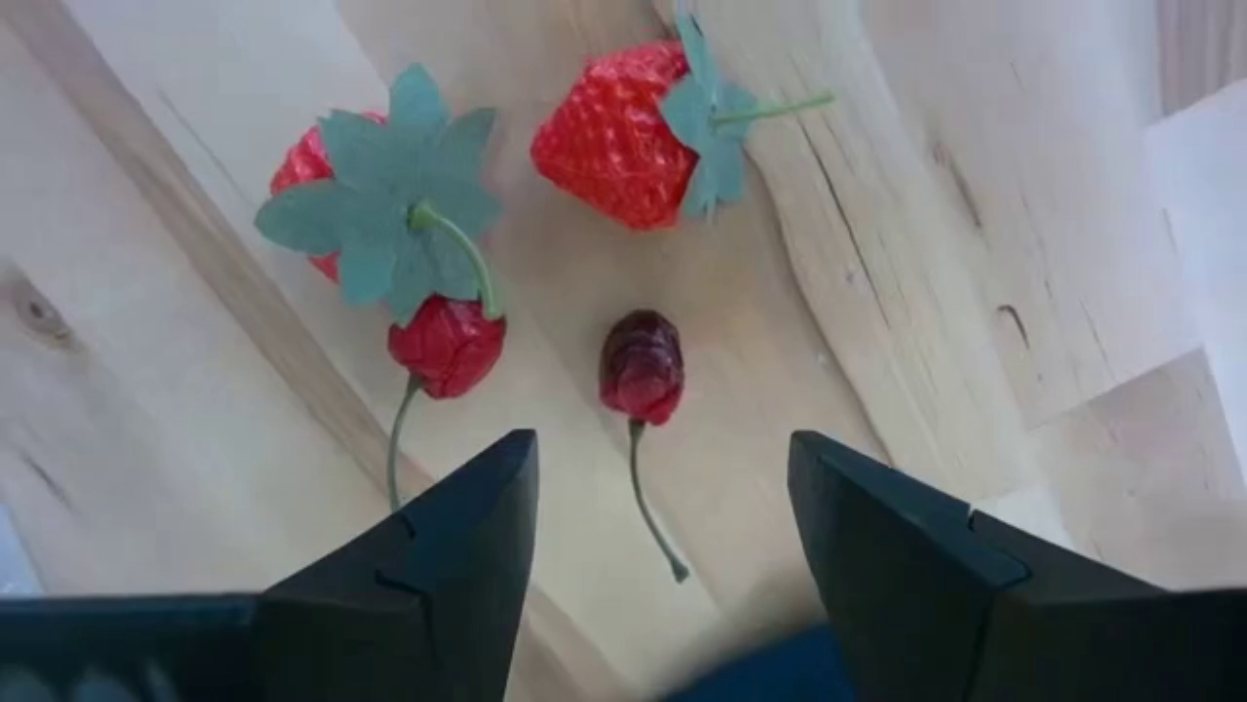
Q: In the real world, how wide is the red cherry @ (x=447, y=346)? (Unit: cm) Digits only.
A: 1.8
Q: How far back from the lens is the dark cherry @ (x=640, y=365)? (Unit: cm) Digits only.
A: 12.8
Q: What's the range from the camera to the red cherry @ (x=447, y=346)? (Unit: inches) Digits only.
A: 5.0
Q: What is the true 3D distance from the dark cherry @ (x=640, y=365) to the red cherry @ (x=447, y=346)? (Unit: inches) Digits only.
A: 1.5
